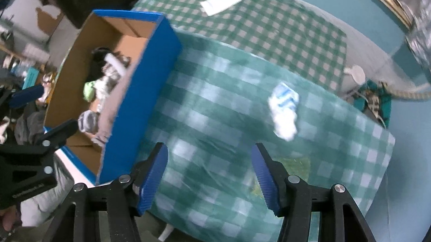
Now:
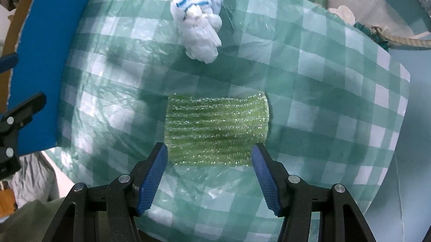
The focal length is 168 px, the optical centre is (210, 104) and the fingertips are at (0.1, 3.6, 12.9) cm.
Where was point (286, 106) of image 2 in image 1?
[317, 163]
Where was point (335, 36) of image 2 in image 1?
[350, 121]
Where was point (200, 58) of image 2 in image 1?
[283, 138]
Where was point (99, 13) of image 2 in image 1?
[195, 74]
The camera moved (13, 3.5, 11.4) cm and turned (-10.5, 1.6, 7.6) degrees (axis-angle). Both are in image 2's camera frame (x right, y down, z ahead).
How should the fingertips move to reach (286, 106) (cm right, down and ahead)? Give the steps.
In image 1: (317, 163)
Lens distortion: too large to triangulate
Depth by eye ≈ 16.7 cm
Right of the camera ≈ 8.2 cm
Down from the camera ≈ 0.2 cm
From the fingertips = (right, down, depth) - fingertips = (8.2, 0.2, 16.7) - (0.1, 3.6, 12.9) = (8.1, -3.4, 3.8) cm
Would closing now pinch that exact spot? no
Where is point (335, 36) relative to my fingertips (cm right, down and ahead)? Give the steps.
In image 1: (350, 121)
Lens distortion: too large to triangulate
Depth by eye ≈ 15.6 cm
Right of the camera ≈ 16.0 cm
Down from the camera ≈ -8.7 cm
From the fingertips = (right, down, depth) - fingertips = (16.0, -8.7, 15.6) - (0.1, 3.6, 12.9) = (15.9, -12.3, 2.7) cm
Would closing now pinch that exact spot? no
